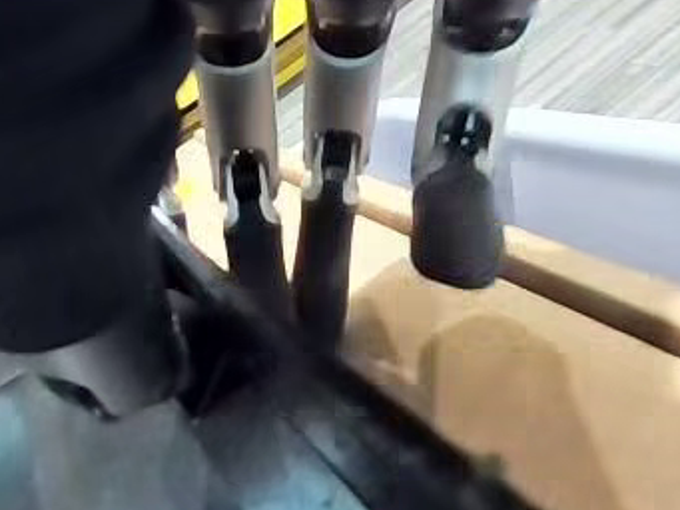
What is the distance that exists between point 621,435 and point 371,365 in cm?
5.5

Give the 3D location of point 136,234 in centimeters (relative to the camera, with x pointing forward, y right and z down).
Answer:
(7.7, -2.5, -0.3)

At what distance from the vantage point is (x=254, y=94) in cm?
13.3

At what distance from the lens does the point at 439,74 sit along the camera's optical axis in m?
0.131

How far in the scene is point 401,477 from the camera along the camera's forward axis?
10.1 centimetres

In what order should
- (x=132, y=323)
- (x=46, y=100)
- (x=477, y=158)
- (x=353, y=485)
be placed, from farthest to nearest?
(x=477, y=158) > (x=353, y=485) > (x=132, y=323) > (x=46, y=100)

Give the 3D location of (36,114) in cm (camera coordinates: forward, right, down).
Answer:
(5.7, -2.8, -1.3)

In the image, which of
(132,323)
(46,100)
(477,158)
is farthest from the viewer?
(477,158)

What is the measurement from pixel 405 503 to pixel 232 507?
44 mm

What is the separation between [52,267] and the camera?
70 mm

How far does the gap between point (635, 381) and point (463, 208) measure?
0.053 meters

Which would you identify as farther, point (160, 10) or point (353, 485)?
point (353, 485)

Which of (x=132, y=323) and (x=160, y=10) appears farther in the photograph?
(x=132, y=323)

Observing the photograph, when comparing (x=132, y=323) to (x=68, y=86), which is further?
(x=132, y=323)

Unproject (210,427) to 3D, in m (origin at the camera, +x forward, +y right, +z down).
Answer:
(0.119, -0.025, 0.034)

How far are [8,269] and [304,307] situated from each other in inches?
3.53

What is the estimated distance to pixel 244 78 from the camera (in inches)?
5.08

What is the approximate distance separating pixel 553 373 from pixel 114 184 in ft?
0.367

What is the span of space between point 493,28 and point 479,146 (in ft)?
0.081

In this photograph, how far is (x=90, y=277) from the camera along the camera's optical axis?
7.4 cm

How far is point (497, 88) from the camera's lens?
5.10 inches

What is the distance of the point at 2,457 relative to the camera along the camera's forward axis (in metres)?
0.164

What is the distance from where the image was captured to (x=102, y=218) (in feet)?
0.229
